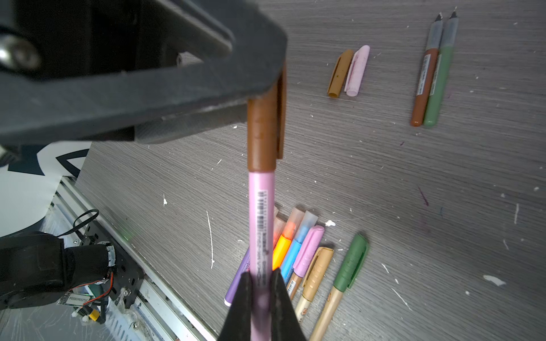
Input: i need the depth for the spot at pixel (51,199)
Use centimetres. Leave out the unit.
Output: 52.0
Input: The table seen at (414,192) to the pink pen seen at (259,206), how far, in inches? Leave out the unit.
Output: 7.7
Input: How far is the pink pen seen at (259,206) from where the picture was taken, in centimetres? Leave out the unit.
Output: 8.1
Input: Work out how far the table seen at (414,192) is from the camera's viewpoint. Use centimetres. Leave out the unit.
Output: 19.7
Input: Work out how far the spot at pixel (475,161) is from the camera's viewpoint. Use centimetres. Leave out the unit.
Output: 18.2
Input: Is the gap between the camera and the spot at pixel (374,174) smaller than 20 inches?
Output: Yes
